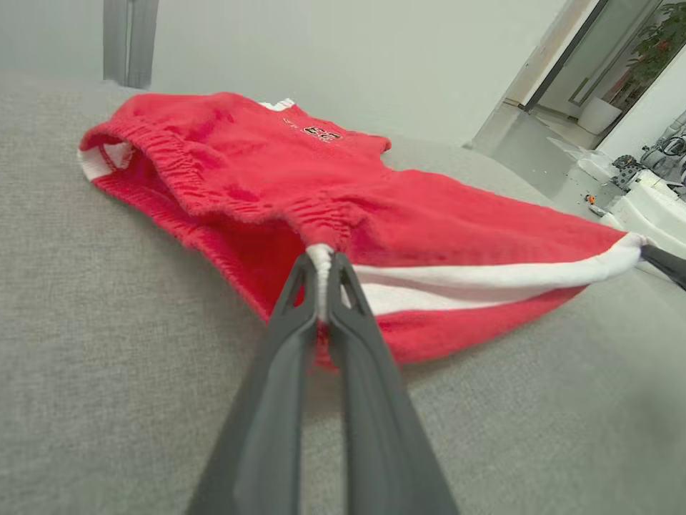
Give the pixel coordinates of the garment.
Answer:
[312, 187]

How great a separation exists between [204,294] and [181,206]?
1.74 inches

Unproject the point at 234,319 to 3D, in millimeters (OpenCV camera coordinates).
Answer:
(-52, 30, 166)

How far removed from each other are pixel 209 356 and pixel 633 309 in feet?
1.444

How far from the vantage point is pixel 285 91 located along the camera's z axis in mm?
699

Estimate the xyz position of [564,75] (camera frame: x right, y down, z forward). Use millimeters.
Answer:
(2370, -1954, 3817)

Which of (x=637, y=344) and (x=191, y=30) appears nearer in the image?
(x=637, y=344)

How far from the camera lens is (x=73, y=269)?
0.146 m

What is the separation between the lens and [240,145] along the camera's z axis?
0.229 metres

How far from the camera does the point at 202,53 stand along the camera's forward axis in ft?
1.878

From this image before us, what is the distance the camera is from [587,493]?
7.91 inches

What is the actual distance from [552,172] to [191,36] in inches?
97.98

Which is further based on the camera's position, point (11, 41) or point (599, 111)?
point (599, 111)

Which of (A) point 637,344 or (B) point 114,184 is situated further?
(A) point 637,344

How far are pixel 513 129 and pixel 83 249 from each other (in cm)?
340.6

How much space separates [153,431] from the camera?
122mm

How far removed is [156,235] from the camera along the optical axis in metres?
0.179

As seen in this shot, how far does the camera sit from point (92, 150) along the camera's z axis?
7.47 inches
